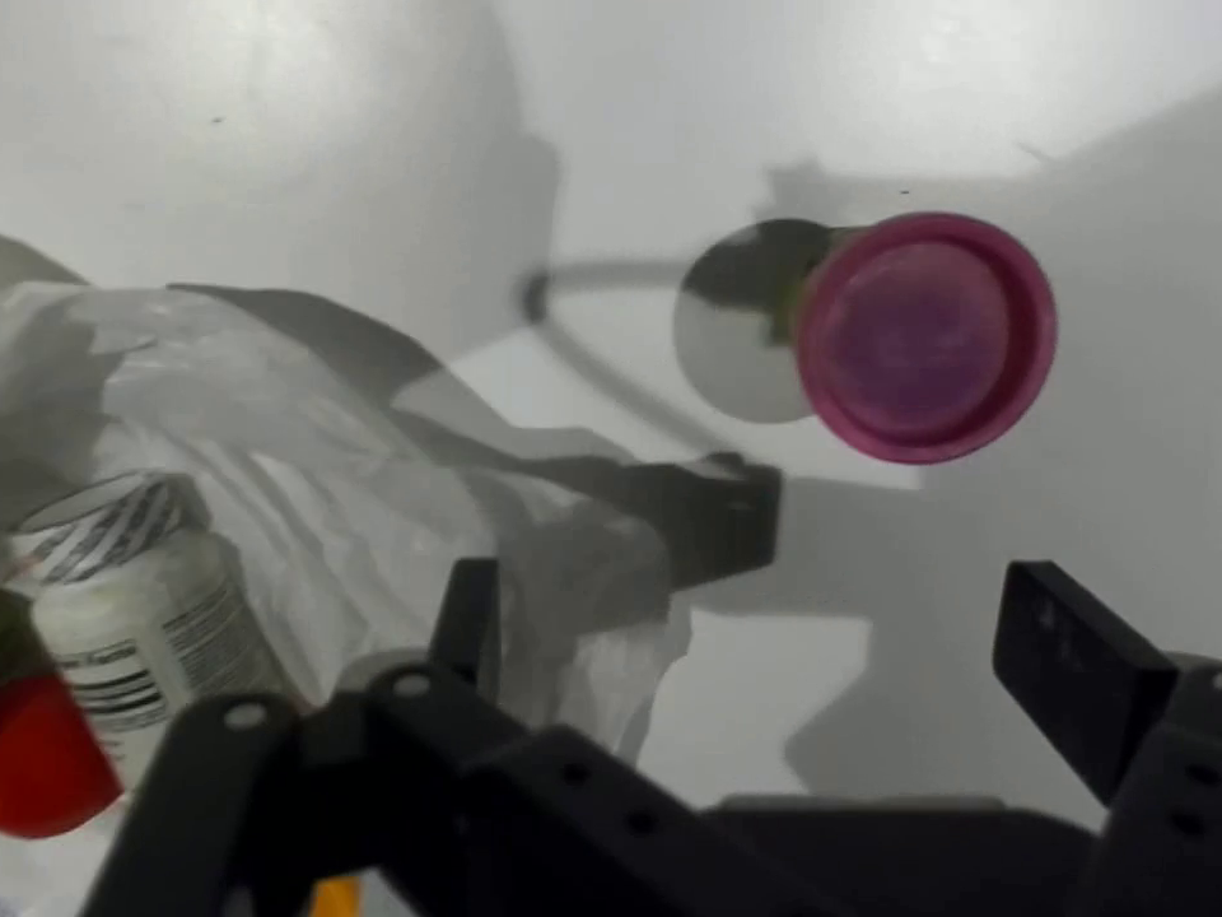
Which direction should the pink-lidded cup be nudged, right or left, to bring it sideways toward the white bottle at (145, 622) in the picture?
Left
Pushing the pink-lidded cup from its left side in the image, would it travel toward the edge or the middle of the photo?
The edge
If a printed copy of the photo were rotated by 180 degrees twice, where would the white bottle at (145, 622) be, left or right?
Left
